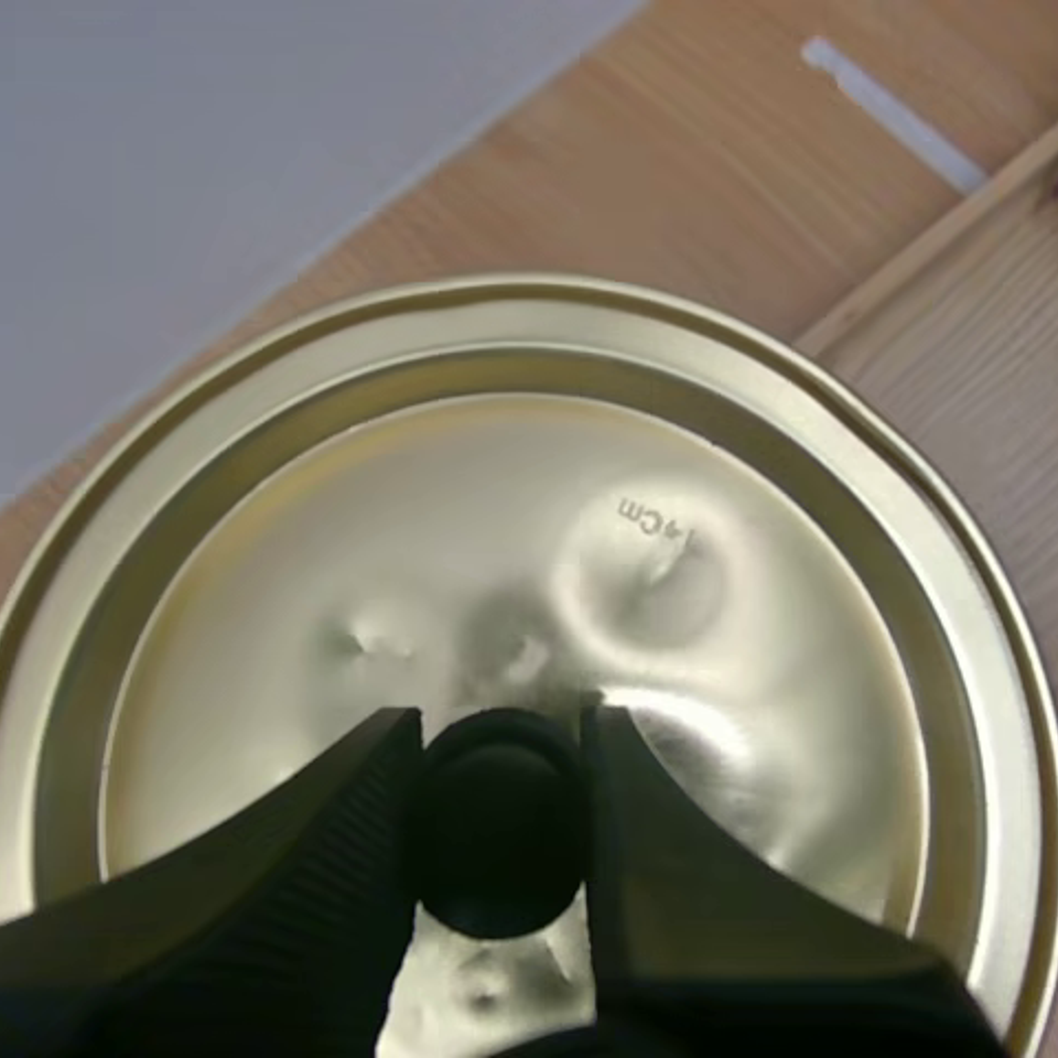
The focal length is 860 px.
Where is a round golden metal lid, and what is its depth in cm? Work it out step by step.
Position in the image: (459, 497)
Endpoints: (22, 579), (1045, 693)
Apparent size = √((1045 − 22)² + (693 − 579)²) = 1029 px
Actual size ≈ 16.1 cm
Distance = focal length × actual size ÷ apparent size = 860 × 16.1 ÷ 1029 = 13.5 cm
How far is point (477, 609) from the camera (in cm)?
14.8
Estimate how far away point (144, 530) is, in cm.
14.1
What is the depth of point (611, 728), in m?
0.114
